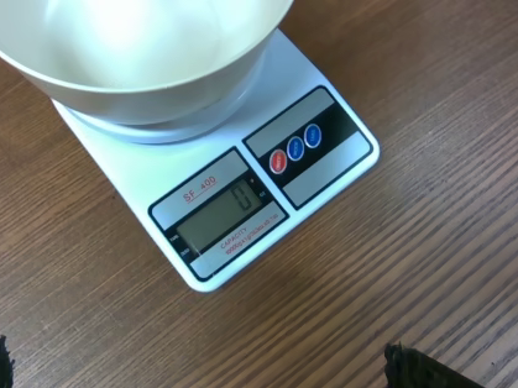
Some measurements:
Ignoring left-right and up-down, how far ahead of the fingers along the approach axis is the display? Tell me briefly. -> 15.5 cm in the pointing direction.
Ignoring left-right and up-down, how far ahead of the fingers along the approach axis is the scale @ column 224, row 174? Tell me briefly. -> 16.4 cm in the pointing direction.
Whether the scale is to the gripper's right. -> yes
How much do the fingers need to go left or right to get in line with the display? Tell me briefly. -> Around 1.9 cm to the right.
